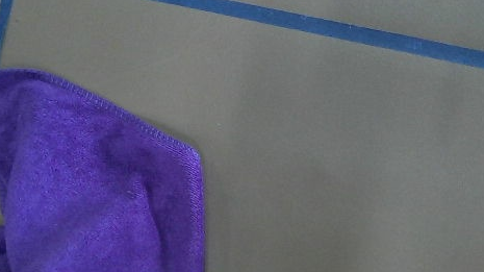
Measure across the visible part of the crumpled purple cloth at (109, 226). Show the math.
Actual span ≈ 12.8 cm
Endpoints: (1, 213), (204, 238)
Span in pixels = √((204 - 1)² + (238 - 213)²) = 205 px
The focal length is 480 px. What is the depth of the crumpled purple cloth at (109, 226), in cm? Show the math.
Depth = focal length × actual span / span in pixels = 480 × 12.8 / 205 = 30.0 cm
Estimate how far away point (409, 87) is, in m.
0.301
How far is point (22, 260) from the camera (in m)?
0.287
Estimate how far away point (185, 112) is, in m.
0.326
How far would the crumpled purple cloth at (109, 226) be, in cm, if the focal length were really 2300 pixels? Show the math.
Depth = focal length × actual span / span in pixels = 2300 × 12.8 / 205 = 143.6 cm
